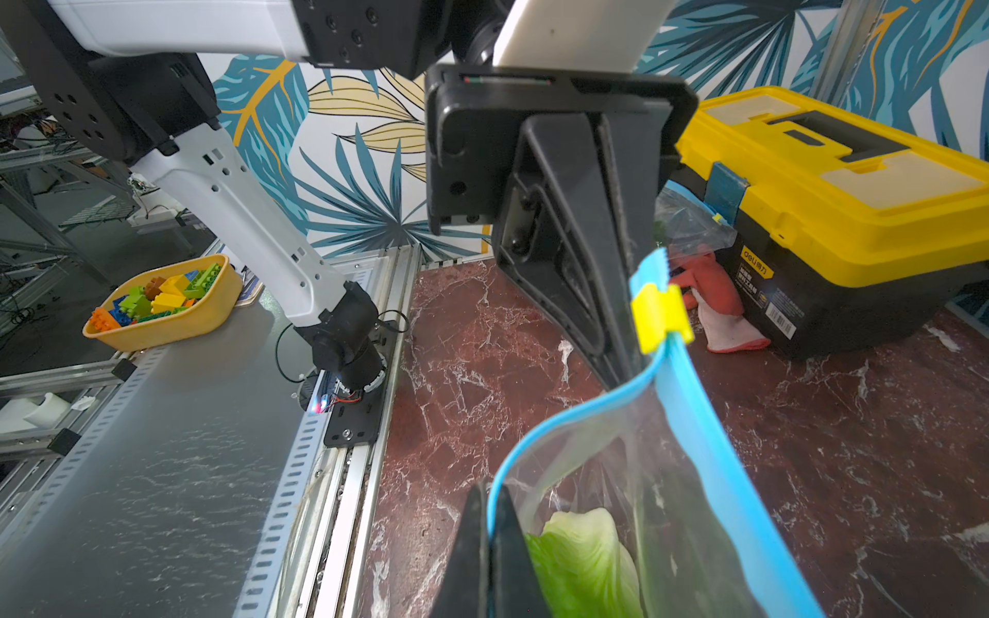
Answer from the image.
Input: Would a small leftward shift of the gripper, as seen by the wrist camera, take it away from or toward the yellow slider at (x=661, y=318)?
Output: Away from.
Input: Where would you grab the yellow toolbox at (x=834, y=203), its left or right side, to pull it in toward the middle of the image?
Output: Left.
